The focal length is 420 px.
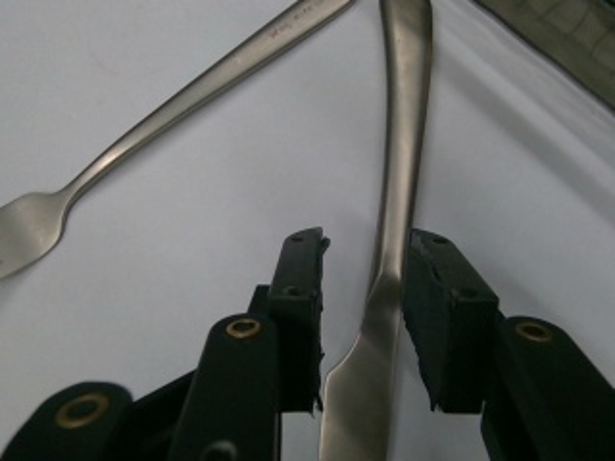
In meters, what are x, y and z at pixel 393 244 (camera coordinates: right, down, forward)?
(0.028, 0.005, 0.134)

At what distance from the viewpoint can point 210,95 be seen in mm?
150

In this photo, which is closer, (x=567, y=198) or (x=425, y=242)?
(x=425, y=242)

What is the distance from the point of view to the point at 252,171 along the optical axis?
0.474 feet

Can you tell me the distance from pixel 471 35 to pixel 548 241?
76 mm

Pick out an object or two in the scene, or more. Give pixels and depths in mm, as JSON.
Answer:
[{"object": "knife", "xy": [400, 162], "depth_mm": 139}, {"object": "fork", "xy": [110, 168], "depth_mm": 149}]

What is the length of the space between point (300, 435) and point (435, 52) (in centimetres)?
13.0

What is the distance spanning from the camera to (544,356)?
6.0 cm

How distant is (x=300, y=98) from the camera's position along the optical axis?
147 millimetres

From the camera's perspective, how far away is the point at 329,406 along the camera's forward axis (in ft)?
0.351

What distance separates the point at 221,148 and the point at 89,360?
0.083 meters

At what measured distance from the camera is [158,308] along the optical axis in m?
0.139

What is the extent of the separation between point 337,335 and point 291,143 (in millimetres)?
67

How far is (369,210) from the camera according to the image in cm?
13.8

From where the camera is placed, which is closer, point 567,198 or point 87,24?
point 567,198

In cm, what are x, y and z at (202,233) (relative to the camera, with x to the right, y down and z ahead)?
(-3.5, 0.1, 14.2)

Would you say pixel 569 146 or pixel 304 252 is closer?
pixel 304 252

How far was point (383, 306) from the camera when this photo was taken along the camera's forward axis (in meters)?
0.119
